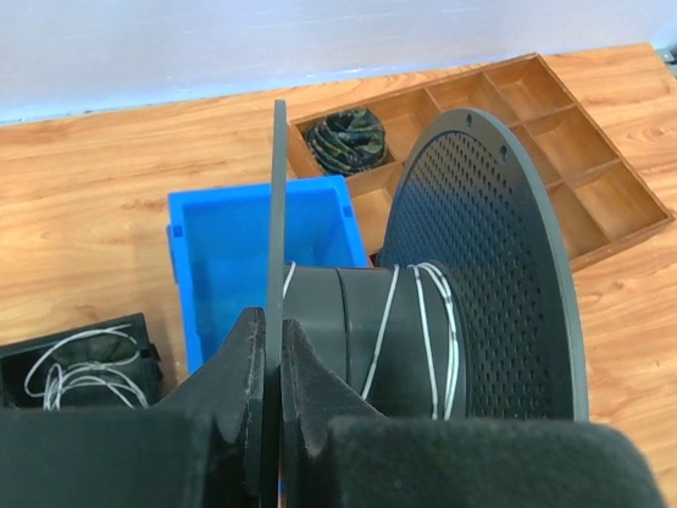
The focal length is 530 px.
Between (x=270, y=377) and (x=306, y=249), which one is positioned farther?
(x=306, y=249)

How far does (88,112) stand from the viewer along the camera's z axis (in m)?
0.592

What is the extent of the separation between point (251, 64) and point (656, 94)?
1.830 feet

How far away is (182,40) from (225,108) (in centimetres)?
9.1

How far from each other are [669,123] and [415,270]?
2.361 feet

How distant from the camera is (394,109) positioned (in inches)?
25.07

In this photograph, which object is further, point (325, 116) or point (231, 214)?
point (325, 116)

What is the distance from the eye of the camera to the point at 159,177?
55.6cm

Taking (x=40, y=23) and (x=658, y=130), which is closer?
(x=40, y=23)

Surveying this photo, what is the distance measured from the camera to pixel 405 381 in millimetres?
164

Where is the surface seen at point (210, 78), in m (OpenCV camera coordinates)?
(-0.152, -0.207, 0.611)

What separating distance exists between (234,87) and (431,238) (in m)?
0.505

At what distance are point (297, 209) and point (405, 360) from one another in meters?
0.321

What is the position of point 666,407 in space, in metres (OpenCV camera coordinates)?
(0.323, 0.152, 0.557)

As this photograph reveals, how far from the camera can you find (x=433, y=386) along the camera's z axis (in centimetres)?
16.3

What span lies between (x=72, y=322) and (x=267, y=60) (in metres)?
0.367

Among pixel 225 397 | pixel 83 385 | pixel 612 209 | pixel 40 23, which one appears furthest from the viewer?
pixel 612 209

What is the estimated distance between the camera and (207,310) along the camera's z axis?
1.630ft

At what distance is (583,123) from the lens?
66.1cm

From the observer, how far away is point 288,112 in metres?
0.633

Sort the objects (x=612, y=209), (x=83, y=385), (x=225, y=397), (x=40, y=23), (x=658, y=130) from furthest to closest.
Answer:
1. (x=658, y=130)
2. (x=612, y=209)
3. (x=40, y=23)
4. (x=83, y=385)
5. (x=225, y=397)

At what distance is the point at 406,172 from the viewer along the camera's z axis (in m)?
0.221

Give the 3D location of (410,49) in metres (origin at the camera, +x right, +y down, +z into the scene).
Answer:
(0.088, -0.256, 0.677)
